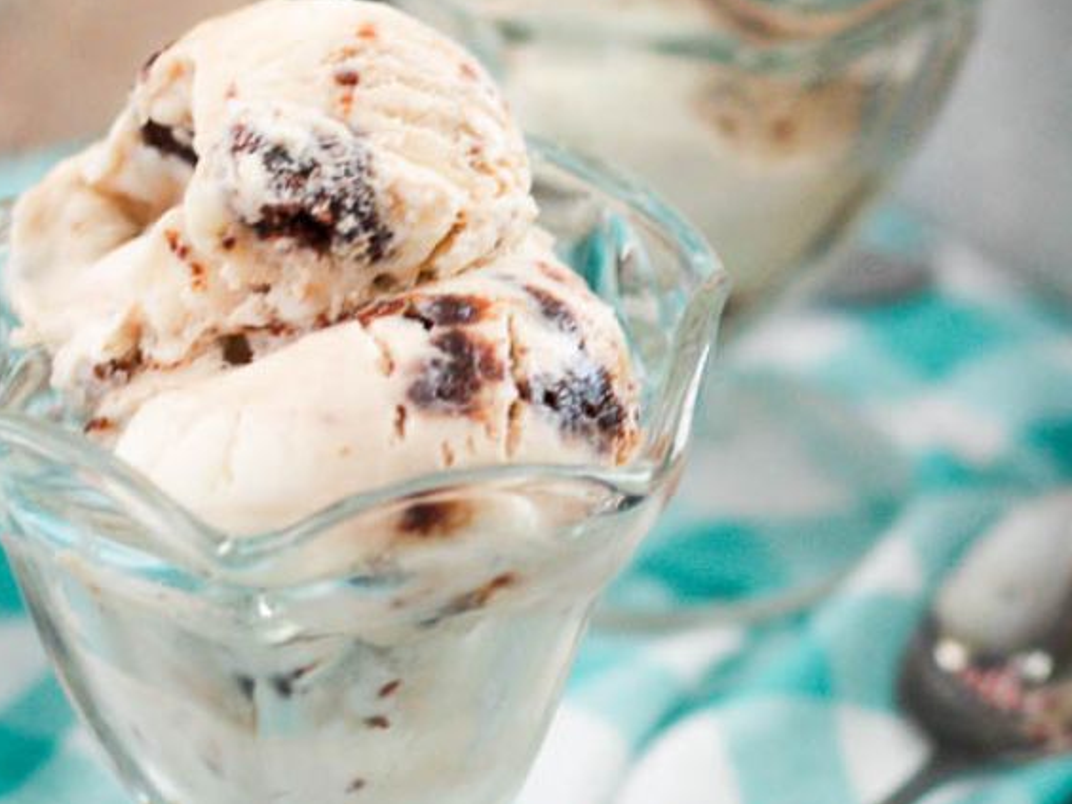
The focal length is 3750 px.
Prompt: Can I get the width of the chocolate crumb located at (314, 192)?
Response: 12 millimeters

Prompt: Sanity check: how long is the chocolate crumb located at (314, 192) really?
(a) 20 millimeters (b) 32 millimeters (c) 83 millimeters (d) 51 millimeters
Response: (a)

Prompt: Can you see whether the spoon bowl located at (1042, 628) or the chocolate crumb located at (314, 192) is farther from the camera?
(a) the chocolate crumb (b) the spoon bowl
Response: (b)

